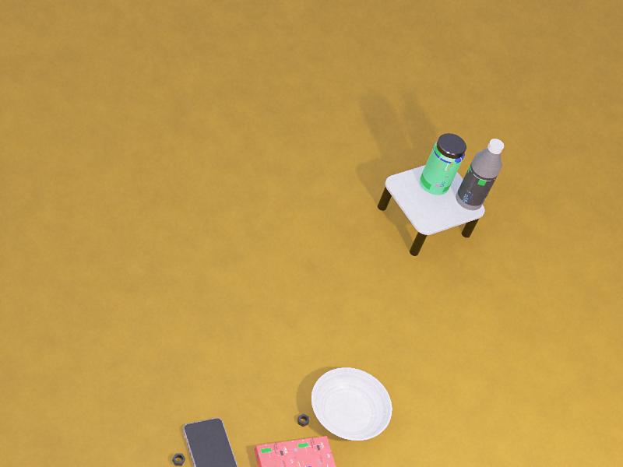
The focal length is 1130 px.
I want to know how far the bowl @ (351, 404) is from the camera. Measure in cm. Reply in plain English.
I'd estimate 213 cm.
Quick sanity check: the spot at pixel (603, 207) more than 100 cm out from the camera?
Yes
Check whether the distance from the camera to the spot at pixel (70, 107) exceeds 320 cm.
No
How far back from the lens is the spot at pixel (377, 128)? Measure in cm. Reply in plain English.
That's 261 cm.
